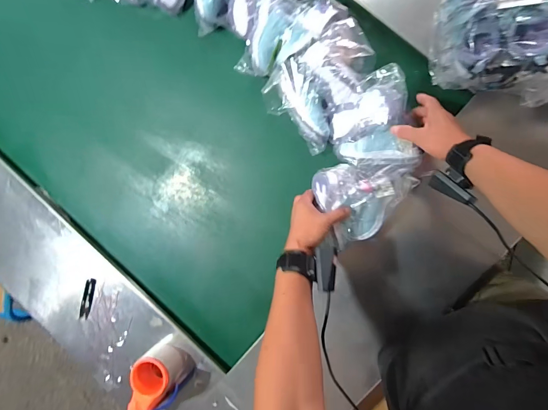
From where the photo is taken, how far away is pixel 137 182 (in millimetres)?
781

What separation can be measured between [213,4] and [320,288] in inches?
23.59

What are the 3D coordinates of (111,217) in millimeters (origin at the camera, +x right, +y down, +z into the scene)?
(-399, 29, 811)

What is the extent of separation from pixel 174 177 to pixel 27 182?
388mm

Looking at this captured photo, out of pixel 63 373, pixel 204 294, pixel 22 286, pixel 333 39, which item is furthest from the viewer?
pixel 63 373

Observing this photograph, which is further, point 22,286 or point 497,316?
point 22,286

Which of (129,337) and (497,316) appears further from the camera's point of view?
(129,337)

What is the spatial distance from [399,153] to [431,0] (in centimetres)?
37.6

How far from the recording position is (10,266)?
2.800ft

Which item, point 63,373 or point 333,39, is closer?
point 333,39

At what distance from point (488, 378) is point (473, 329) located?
4.72 inches

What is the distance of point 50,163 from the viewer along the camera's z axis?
0.844 metres

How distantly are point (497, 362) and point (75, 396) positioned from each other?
200.8 cm

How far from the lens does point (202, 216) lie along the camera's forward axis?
754 mm

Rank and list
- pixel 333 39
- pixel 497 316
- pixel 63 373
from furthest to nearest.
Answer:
pixel 63 373
pixel 333 39
pixel 497 316

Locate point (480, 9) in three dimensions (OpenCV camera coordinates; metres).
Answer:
(0.306, -0.291, 0.440)

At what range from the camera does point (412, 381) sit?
466 millimetres

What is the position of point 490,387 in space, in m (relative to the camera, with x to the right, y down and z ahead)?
(0.231, 0.195, 0.326)

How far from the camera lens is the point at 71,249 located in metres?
0.808

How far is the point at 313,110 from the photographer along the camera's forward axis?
0.597 m

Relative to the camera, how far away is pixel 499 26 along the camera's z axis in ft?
1.435

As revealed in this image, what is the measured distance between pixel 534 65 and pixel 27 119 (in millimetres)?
1101

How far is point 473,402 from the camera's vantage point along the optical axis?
1.041ft
